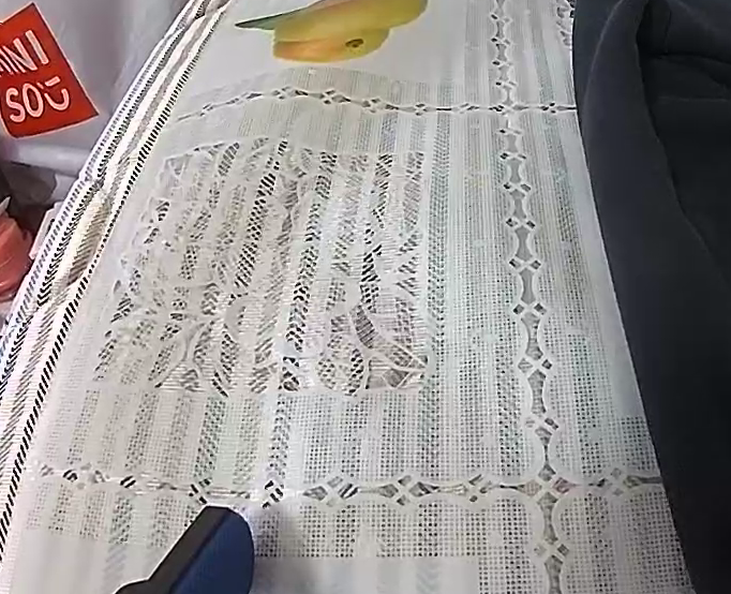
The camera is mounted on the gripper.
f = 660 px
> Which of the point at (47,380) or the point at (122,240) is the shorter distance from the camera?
The point at (47,380)
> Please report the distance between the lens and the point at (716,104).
About 0.157 meters
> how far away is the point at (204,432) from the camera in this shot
About 0.134 meters
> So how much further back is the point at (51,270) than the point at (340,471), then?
About 0.053 meters
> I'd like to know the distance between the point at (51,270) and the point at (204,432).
About 0.080 meters
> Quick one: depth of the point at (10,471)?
About 0.135 meters
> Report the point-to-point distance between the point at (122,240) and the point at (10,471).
About 0.071 meters
